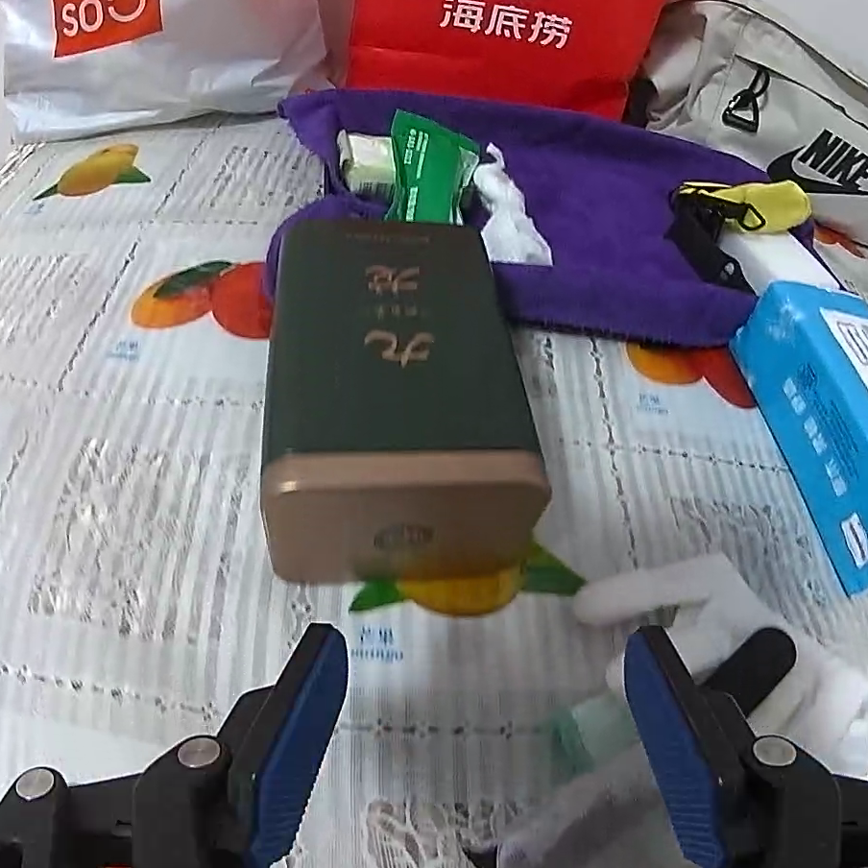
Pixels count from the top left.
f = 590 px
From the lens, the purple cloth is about 34 centimetres away.
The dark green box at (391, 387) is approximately 8 centimetres in width.
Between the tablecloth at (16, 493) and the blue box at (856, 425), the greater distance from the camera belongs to the blue box.
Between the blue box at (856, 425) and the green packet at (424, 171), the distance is 25 centimetres.
